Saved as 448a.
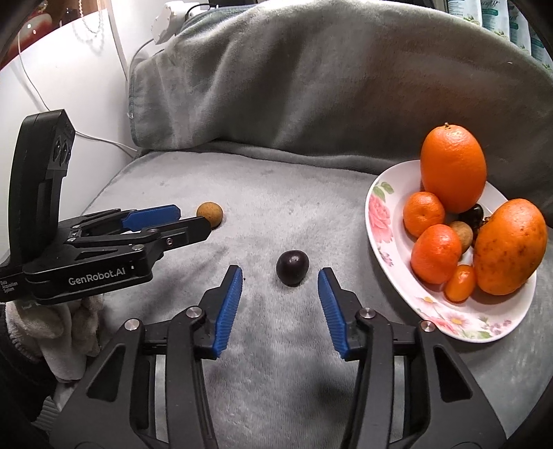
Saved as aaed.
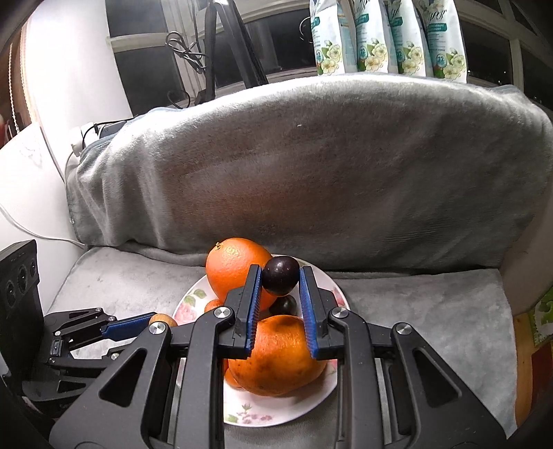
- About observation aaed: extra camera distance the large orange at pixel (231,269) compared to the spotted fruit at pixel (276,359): 5.9 cm
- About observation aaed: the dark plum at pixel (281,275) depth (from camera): 11.4 cm
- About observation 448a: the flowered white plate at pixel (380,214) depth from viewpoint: 14.7 cm
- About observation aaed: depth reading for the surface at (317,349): 6.5 cm
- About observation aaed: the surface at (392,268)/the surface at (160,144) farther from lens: the surface at (392,268)
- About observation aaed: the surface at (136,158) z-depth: 20.1 cm
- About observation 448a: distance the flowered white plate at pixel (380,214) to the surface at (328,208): 5.5 cm
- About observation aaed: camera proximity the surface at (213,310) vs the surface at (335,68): the surface at (213,310)
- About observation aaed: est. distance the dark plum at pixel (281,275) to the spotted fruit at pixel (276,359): 5.2 cm
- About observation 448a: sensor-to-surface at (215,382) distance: 10.2 cm
